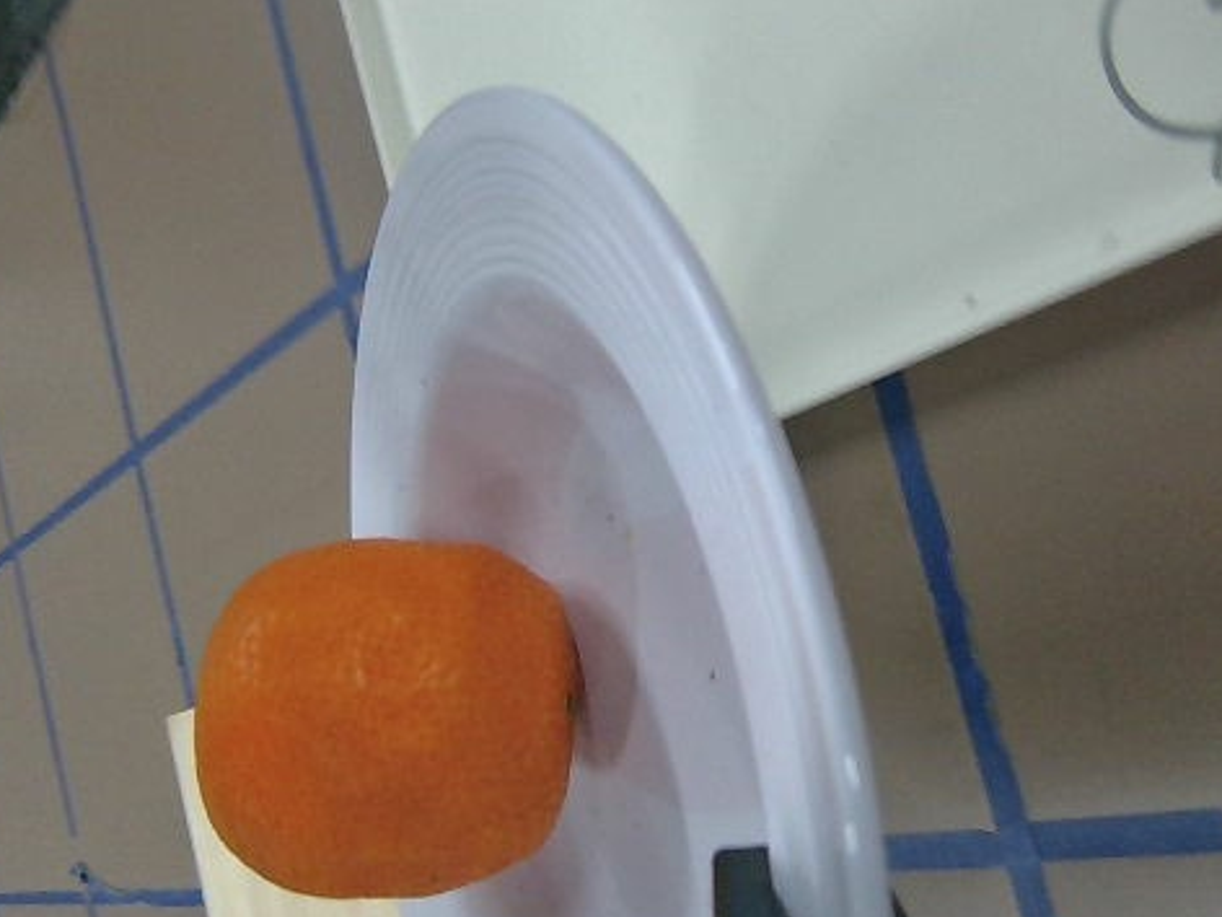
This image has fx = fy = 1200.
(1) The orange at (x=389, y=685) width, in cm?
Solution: For the orange at (x=389, y=685), the width is 7.5 centimetres.
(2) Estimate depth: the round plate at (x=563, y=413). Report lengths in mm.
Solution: The distance between the lens and the round plate at (x=563, y=413) is 203 millimetres.
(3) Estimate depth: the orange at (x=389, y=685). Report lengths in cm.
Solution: From the lens, the orange at (x=389, y=685) is about 22.5 centimetres away.
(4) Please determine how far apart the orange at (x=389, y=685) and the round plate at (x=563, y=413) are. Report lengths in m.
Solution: A straight line from the orange at (x=389, y=685) to the round plate at (x=563, y=413) would be 0.065 metres long.
